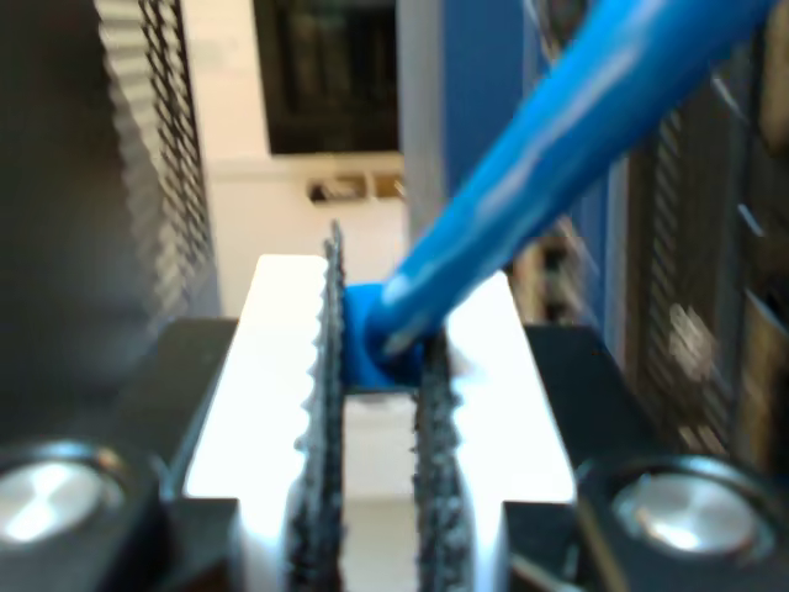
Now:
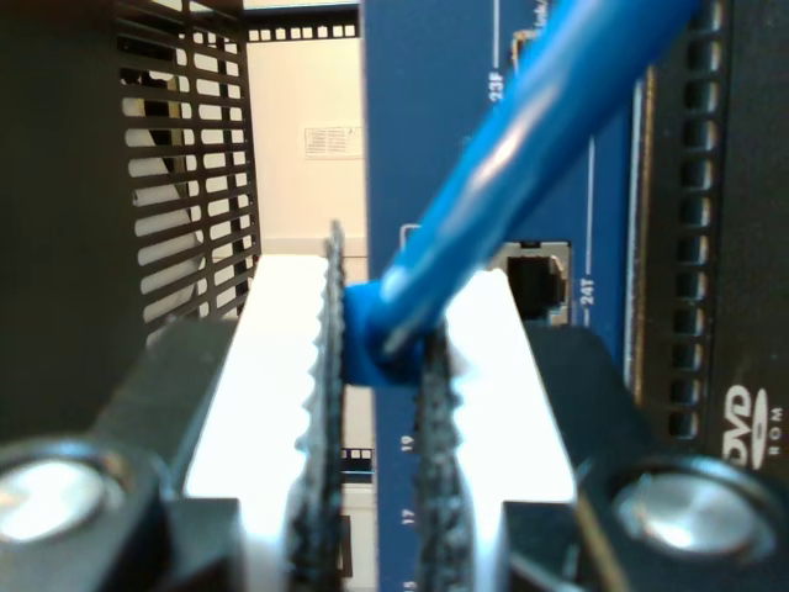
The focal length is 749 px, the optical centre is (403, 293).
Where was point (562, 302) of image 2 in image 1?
[578, 272]
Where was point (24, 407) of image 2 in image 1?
[67, 355]
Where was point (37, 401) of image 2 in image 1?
[75, 349]
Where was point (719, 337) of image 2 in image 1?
[677, 291]
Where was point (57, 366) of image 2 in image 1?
[85, 318]
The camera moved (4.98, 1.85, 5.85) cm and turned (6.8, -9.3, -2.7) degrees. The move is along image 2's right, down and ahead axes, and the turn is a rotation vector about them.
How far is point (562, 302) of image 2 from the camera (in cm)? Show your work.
In image 1: (578, 272)
Lens distortion: small
Corrected for the turn = (578, 272) rotated by (-6.8, 9.3, 2.7) degrees = (712, 374)
Shift in x = 712 - 562 = 150 px
Pixels from centre = 712 - 403 = 309 px
Depth = (focal length * move right - pixels from centre * move ahead) / shift = (749 * 4.98 - 309 * 5.85) / 150 = (3730.02 - 1807.65) / 150 = 1922.37 / 150 = 12.8 cm
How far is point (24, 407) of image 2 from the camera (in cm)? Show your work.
In image 1: (67, 355)
Lens distortion: small
Corrected for the turn = (67, 355) rotated by (-6.8, 9.3, 2.7) degrees = (196, 427)
Shift in x = 196 - 24 = 172 px
Pixels from centre = 196 - 403 = -207 px
Depth = (focal length * move right - pixels from centre * move ahead) / shift = (749 * 4.98 - (-207) * 5.85) / 172 = (3730.02 - (-1210.95)) / 172 = 4940.97 / 172 = 28.7 cm
